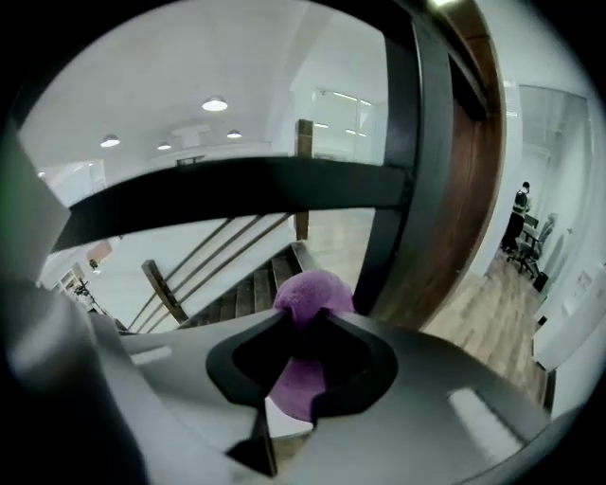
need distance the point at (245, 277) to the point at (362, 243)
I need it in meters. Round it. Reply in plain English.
The estimated distance from the point at (362, 243) to the point at (245, 277) is 1.51 m.
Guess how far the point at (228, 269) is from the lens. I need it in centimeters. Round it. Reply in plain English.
Measured from the camera, the point at (228, 269) is 161 cm away.
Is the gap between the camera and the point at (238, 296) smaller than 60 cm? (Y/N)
N
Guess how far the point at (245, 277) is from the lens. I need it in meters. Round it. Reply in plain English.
From the viewpoint of this photo, the point at (245, 277) is 1.68 m away.
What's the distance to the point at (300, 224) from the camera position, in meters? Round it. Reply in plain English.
The point at (300, 224) appears at a camera distance of 1.57 m.
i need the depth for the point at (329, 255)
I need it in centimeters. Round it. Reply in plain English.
The point at (329, 255) has a depth from the camera of 144 cm.
